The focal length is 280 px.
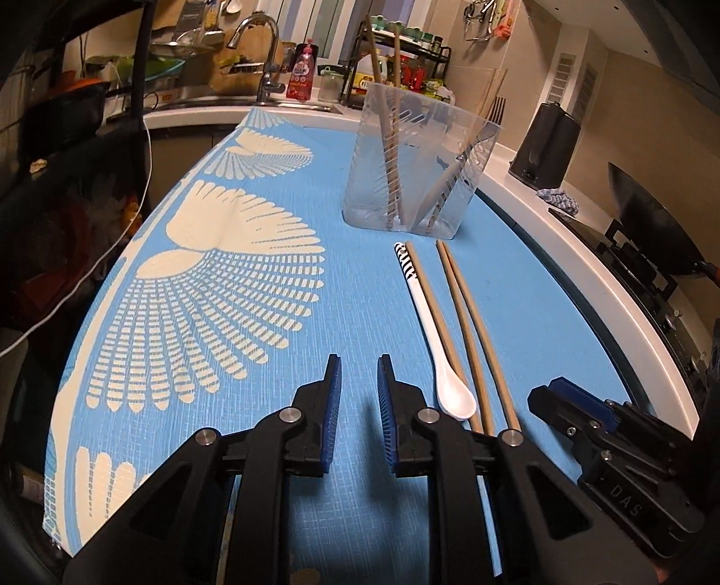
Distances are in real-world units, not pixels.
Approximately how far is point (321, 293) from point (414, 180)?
0.161 m

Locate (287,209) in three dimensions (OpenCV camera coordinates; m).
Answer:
(-0.080, -0.091, 0.284)

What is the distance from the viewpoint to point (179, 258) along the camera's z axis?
7.16 inches

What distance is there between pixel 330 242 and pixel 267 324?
0.112 metres

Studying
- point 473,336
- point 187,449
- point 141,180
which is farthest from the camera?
point 141,180

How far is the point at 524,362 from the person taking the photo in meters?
0.195

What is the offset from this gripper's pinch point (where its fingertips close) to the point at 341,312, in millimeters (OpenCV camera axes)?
(-13, -21, 64)

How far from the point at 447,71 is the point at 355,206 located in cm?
111.4

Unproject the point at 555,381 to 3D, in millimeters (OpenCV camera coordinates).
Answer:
(122, 56, 136)

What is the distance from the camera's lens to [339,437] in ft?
0.421

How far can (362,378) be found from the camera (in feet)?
0.522

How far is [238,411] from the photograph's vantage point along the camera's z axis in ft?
0.404

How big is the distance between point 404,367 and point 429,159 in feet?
0.684

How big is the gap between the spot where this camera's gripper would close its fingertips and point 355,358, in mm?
39

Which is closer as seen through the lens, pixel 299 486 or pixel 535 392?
pixel 299 486

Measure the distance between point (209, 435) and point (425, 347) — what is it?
153 millimetres

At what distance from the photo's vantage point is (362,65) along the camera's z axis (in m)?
0.791

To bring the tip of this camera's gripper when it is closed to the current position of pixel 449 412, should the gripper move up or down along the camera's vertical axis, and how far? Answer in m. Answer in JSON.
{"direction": "down", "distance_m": 0.032}

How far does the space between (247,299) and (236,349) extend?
4.2cm

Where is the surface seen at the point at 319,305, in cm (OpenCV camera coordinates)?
(-2.9, 0.9, 19.5)

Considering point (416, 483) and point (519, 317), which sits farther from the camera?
point (519, 317)

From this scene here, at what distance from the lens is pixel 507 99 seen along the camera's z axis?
0.684 metres

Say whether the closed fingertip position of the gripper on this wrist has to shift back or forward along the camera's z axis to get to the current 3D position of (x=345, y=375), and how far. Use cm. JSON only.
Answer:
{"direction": "forward", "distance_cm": 2.7}

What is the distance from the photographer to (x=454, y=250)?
0.303 m

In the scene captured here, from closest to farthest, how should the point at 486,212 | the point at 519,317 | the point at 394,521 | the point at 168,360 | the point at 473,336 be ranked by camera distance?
1. the point at 394,521
2. the point at 168,360
3. the point at 473,336
4. the point at 519,317
5. the point at 486,212

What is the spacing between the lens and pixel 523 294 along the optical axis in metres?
0.273

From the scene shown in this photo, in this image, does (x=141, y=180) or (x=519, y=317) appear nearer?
(x=519, y=317)
